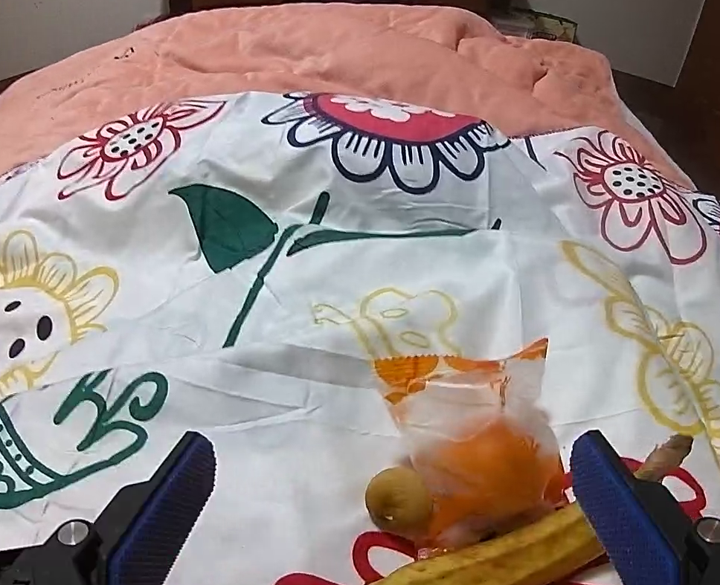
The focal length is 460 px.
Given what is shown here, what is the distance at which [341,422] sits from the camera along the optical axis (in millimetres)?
203

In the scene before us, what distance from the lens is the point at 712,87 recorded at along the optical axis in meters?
2.11

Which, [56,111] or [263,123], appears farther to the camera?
[56,111]

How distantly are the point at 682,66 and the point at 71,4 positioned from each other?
13.632 feet

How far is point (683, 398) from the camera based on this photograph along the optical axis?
0.21 meters

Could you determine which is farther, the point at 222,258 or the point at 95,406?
the point at 222,258

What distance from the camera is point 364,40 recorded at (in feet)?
2.25

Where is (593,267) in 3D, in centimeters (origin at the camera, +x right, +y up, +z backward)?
(15.6, 1.8, -27.9)

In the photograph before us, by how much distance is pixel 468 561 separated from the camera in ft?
0.48

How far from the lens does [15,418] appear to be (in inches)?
6.69

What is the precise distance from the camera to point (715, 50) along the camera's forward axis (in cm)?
201.2

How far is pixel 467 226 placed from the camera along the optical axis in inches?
14.35

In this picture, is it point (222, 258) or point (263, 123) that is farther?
point (263, 123)

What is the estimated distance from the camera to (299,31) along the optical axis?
75.0cm

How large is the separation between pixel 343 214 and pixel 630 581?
0.32 meters

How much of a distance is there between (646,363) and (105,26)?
3.11 m

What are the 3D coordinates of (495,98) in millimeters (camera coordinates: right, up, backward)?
(188, 277, -587)

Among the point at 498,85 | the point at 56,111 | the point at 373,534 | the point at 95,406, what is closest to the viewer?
the point at 373,534

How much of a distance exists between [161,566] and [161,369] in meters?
0.14

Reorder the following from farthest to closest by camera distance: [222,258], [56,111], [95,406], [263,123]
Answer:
[56,111], [263,123], [222,258], [95,406]

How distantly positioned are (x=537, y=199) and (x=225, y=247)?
27.2 centimetres

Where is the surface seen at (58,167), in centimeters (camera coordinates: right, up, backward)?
(-35.2, 14.7, -43.4)

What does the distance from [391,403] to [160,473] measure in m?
0.10
